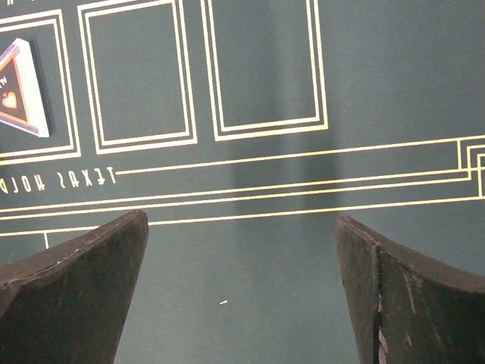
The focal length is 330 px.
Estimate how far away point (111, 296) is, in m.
0.113
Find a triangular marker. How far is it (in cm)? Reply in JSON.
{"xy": [1, 98], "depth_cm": 23.8}
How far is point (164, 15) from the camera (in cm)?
22.7
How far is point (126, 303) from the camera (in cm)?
12.5
